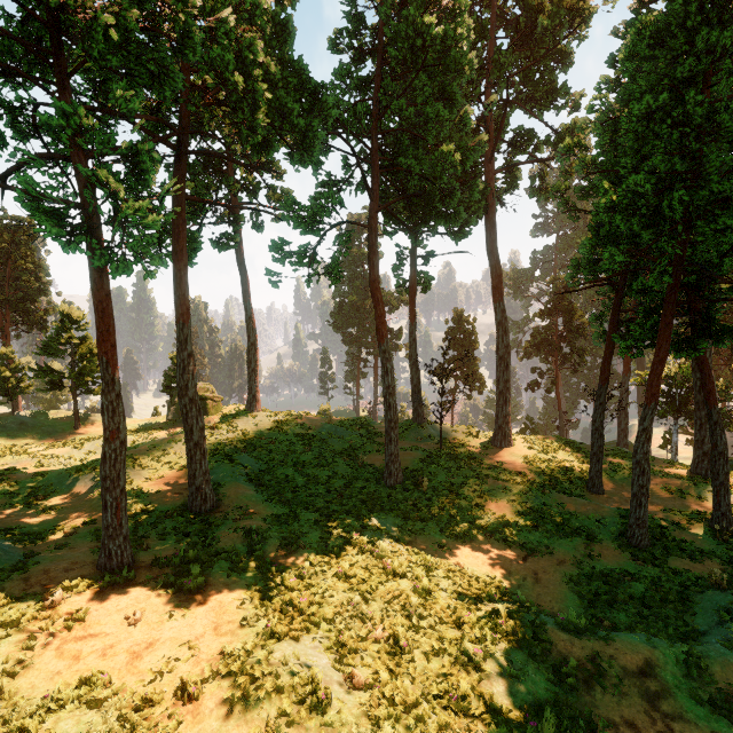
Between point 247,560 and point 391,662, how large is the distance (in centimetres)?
562

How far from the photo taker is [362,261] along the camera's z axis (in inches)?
2557

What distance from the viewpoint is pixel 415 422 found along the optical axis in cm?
2819

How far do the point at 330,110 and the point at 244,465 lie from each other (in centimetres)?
1633

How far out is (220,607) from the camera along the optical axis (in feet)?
30.1

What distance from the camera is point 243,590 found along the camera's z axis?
32.7 ft

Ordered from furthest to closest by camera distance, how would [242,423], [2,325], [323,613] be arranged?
1. [2,325]
2. [242,423]
3. [323,613]

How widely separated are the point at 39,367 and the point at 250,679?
3664 centimetres

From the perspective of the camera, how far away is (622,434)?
38125mm

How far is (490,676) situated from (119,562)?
10.3 metres

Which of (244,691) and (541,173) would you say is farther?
(541,173)

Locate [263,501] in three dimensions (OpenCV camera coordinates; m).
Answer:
(-4.31, 5.66, 15.42)

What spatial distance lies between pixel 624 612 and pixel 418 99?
860 inches

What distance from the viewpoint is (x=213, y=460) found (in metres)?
18.3

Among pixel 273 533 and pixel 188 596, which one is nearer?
pixel 188 596

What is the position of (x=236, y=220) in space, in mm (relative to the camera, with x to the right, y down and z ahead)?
(-8640, -9706, 24359)

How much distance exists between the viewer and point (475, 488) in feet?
63.9

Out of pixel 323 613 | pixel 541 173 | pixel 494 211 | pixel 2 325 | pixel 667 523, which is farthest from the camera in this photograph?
pixel 2 325

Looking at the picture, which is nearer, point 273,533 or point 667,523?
point 273,533

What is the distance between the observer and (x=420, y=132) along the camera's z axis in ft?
65.0

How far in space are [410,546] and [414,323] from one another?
17.3 m

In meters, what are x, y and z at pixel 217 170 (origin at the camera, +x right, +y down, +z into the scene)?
(-10.86, -14.28, 26.64)

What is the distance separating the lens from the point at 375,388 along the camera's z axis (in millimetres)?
70438
